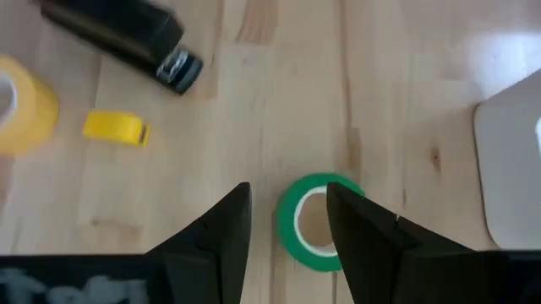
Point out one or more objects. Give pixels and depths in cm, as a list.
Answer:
- roll (317, 221): 18.2 cm

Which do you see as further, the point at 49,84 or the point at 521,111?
the point at 49,84

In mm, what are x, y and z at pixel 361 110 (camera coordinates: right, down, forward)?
(73, -33, 216)

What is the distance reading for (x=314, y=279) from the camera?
190 millimetres

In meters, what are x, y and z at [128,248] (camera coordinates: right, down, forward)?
(-0.094, 0.065, 0.183)

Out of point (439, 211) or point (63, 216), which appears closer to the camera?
point (63, 216)

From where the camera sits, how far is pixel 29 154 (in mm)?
189

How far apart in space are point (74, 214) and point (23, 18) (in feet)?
0.508

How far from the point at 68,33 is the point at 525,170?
335 mm

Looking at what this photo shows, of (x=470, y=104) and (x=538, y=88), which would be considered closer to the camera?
(x=538, y=88)

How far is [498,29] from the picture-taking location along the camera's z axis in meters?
0.242

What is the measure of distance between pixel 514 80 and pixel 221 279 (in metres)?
0.296

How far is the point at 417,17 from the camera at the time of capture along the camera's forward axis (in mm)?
237

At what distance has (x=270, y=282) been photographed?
0.187 meters

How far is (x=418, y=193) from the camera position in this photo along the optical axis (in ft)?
0.682

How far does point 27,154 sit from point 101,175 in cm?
5.3

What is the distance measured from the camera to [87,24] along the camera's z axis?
0.565ft

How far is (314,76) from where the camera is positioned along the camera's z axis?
21.8 centimetres
